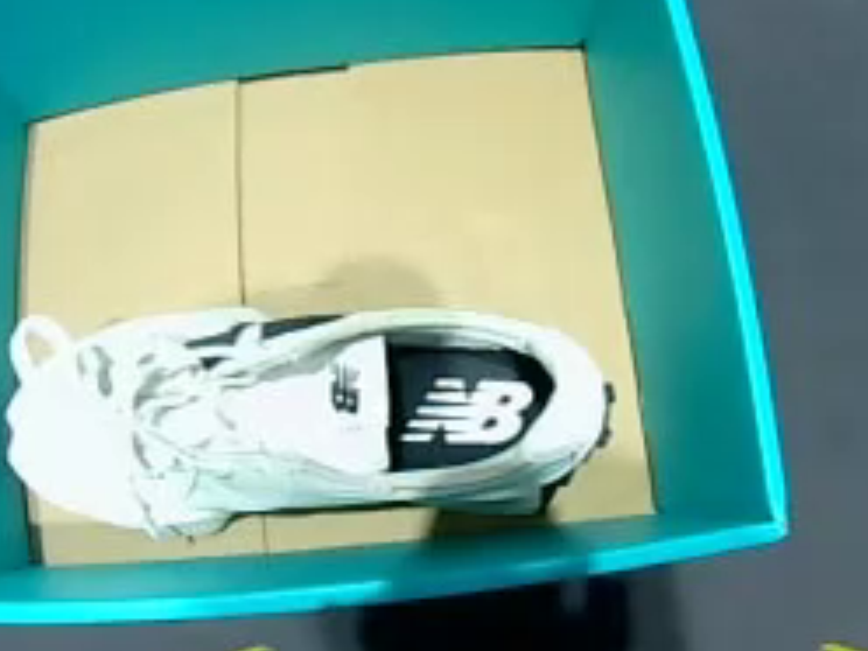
the white shoe at (302, 411) measured width	7.7 cm
